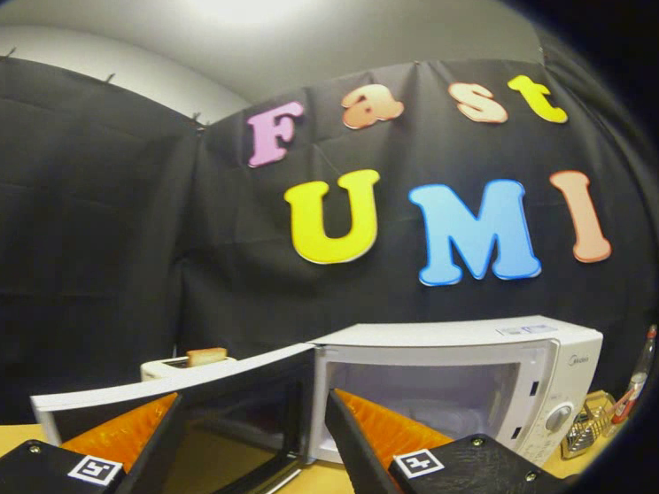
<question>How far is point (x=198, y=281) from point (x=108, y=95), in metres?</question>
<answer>about 1.004 m</answer>
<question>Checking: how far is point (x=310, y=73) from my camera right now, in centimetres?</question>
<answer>about 197.6 cm</answer>
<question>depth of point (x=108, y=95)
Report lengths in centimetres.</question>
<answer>about 78.8 cm</answer>
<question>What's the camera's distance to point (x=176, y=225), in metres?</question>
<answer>about 0.980 m</answer>
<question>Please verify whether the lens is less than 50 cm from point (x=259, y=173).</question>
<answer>no</answer>
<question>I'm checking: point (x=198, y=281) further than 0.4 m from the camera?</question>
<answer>yes</answer>
